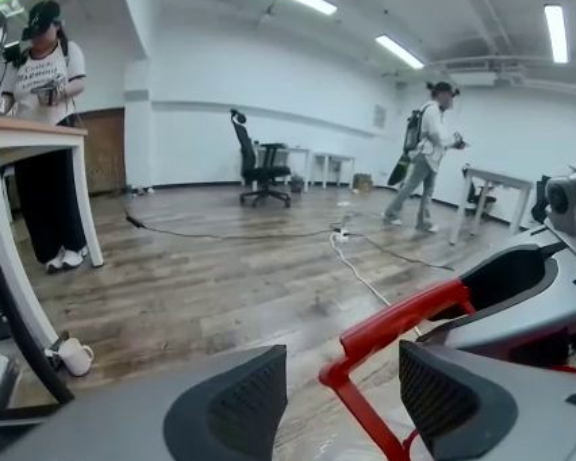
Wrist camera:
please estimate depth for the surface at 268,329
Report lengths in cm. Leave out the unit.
72.7
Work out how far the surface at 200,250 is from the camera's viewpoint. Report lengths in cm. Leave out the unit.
133.9
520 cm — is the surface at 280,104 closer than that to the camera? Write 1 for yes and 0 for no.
1
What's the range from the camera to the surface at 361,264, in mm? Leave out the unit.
1225
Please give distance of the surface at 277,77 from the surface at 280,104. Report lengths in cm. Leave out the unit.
54.1
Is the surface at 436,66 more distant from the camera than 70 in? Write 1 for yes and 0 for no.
1
